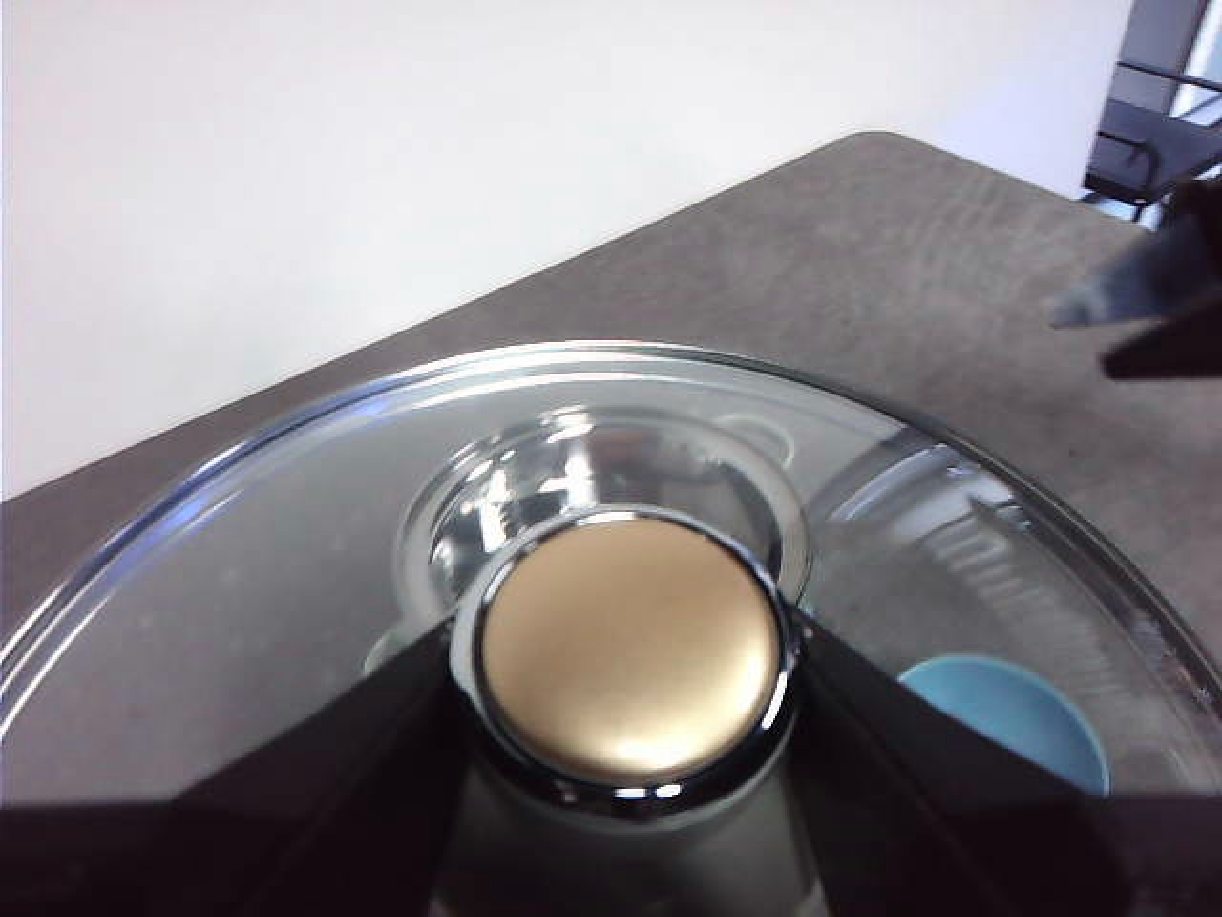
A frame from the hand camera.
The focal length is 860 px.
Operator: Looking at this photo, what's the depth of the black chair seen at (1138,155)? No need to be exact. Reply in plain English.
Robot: Roughly 1718 mm.
